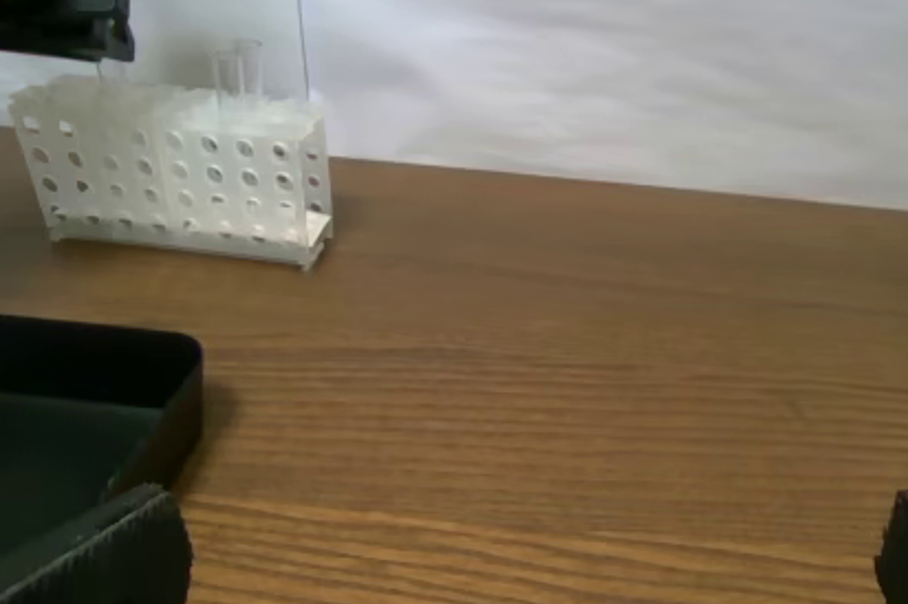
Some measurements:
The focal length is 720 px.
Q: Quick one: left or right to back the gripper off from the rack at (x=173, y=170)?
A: right
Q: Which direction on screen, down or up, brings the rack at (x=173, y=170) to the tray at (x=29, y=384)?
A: down
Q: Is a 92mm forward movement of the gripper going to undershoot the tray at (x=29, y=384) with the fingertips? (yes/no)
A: Yes
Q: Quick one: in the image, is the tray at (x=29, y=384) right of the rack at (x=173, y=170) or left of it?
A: left
